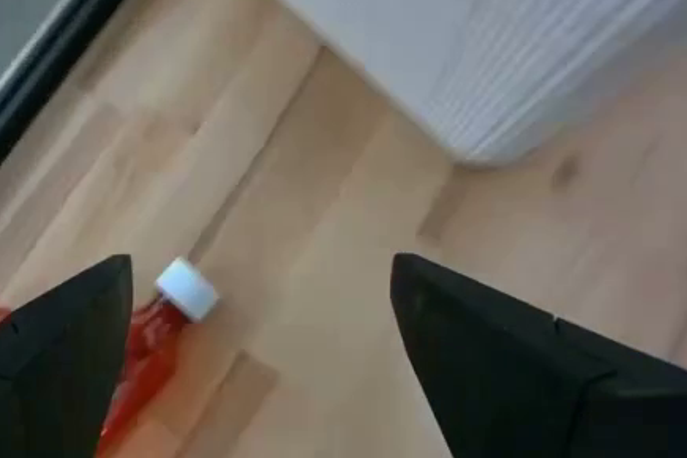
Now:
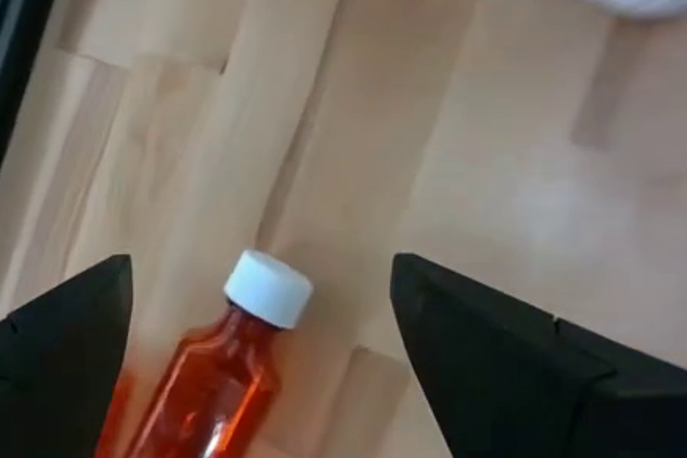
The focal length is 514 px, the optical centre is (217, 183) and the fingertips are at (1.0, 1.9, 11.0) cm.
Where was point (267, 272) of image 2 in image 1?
[191, 275]
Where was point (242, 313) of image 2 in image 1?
[165, 302]
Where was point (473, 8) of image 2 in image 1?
[372, 136]
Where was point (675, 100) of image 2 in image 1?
[482, 224]
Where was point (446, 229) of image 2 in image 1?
[323, 278]
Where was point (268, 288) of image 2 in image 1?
[189, 286]
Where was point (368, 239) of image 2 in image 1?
[267, 274]
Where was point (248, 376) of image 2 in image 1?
[158, 353]
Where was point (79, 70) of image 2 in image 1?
[88, 106]
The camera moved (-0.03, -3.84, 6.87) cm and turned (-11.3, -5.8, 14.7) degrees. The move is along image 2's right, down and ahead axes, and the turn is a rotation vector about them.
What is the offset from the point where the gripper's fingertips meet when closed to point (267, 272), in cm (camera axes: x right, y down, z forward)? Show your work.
Same point in image 1: (191, 275)
Lens distortion: small
Without the rotation = (191, 275) rotated by (11.3, 5.8, -14.7) degrees = (254, 171)
Disparity in y = 171 - 272 = -101 px
Pixels from centre = 171 - 183 = -12 px
Depth = (focal length * move down - pixels from centre * move ahead) / disparity = (514 * (-3.84) - (-12) * 6.87) / (-101) = (-1973.76 - (-82.44)) / (-101) = -1891.32 / (-101) = 18.7 cm
Right of the camera = (x - centre x) * depth / focal length = (267 - 217) * 18.7 / 514 = 1.8 cm
Down from the camera = (y - centre y) * depth / focal length = (272 - 183) * 18.7 / 514 = 3.2 cm
From the fingertips = (right, down, depth) - fingertips = (1.8, 3.2, 18.7) - (1.0, 1.9, 11.0) = (0.8, 1.3, 7.7) cm
Would closing now pinch that exact spot? no
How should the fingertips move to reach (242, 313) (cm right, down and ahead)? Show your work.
Same point in image 1: (165, 302)
Lens distortion: small
Without the rotation = (165, 302) rotated by (11.3, 5.8, -14.7) degrees = (236, 202)
Disparity in y = 202 - 313 = -111 px
Pixels from centre = 202 - 183 = 19 px
Depth = (focal length * move down - pixels from centre * move ahead) / disparity = (514 * (-3.84) - 19 * 6.87) / (-111) = (-1973.76 - 130.53) / (-111) = -2104.29 / (-111) = 19.0 cm
Right of the camera = (x - centre x) * depth / focal length = (242 - 217) * 19.0 / 514 = 0.9 cm
Down from the camera = (y - centre y) * depth / focal length = (313 - 183) * 19.0 / 514 = 4.8 cm
From the fingertips = (right, down, depth) - fingertips = (0.9, 4.8, 19.0) - (1.0, 1.9, 11.0) = (-0.1, 2.9, 8.0) cm
Would closing now pinch that exact spot? no
